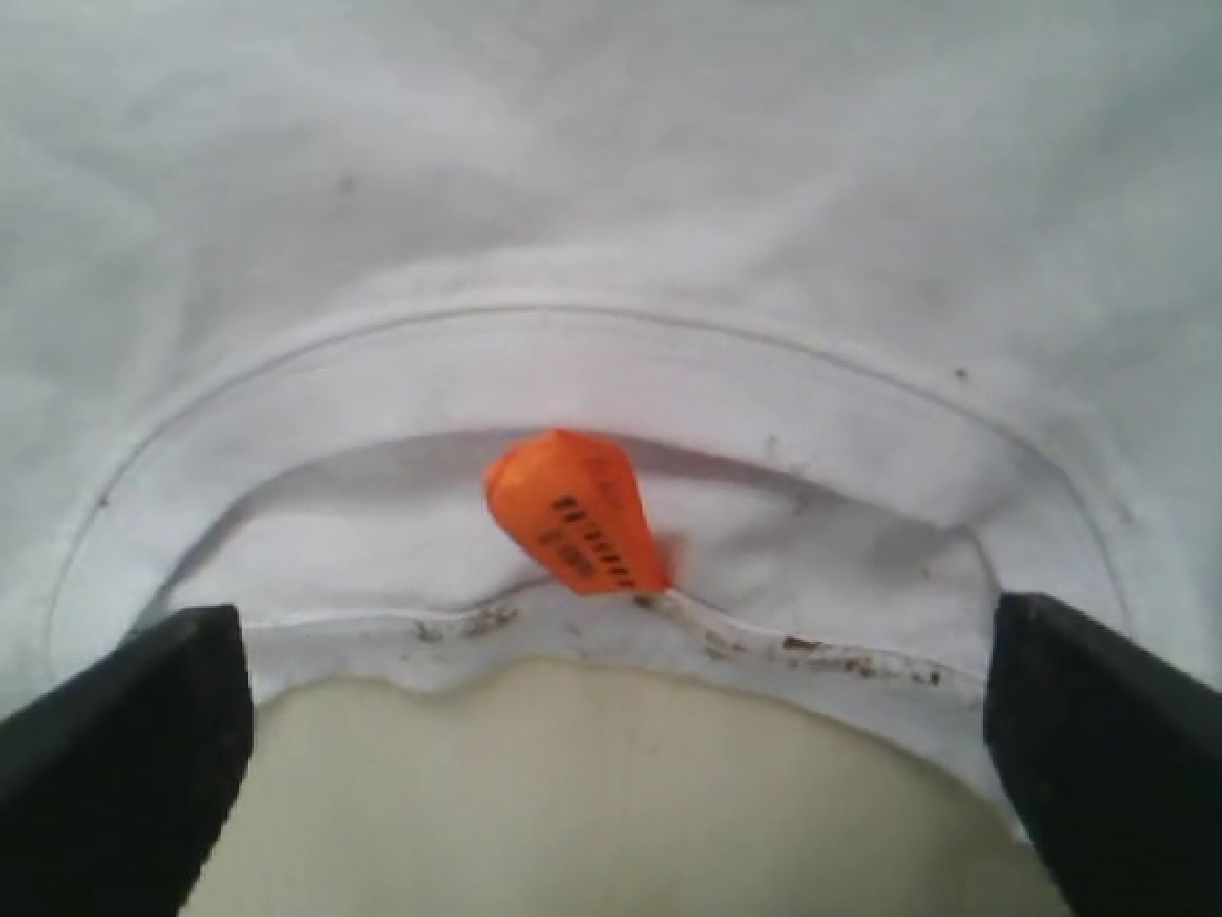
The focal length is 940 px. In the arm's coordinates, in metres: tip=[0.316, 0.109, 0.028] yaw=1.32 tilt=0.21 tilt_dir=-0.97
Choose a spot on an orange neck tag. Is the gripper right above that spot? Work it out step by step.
Orange neck tag: at (575, 512)
Spot straight below the gripper: (645, 528)
Offset right in the picture ~ -0.008 m
Offset up in the picture ~ 0.010 m
Picture right, in the arm's axes = (cos(yaw), sin(yaw)) = (cos(1.32), sin(1.32)) = (0.248, 0.969)
Picture up, in the arm's axes = (-sin(yaw), cos(yaw)) = (-0.969, 0.248)
Move = offset right * picture right + offset up * picture up = -0.008 * (0.248, 0.969) + 0.010 * (-0.969, 0.248) = (-0.012, -0.005) m
New position = tip + move = (0.316, 0.109) + (-0.012, -0.005) = (0.304, 0.104) m
Distance to move = sqrt((-0.012)**2 + (-0.005)**2) = 0.013 m
Lined up (within 0.02 m)? 0.013 < 0.02, so yes
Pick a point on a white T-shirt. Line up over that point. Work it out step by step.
White T-shirt: at (611, 190)
Spot straight below the gripper: (645, 528)
Offset right in the picture ~ -0.008 m
Offset up in the picture ~ 0.047 m
Picture right, in the arm's axes = (cos(yaw), sin(yaw)) = (cos(1.32), sin(1.32)) = (0.248, 0.969)
Picture up, in the arm's axes = (-sin(yaw), cos(yaw)) = (-0.969, 0.248)
Move = offset right * picture right + offset up * picture up = -0.008 * (0.248, 0.969) + 0.047 * (-0.969, 0.248) = (-0.048, 0.004) m
New position = tip + move = (0.316, 0.109) + (-0.048, 0.004) = (0.268, 0.113) m
Distance to move = sqrt((-0.048)**2 + 0.004**2) = 0.048 m
Lined up before moving (within 0.02 m)? 0.048 >= 0.02, so no
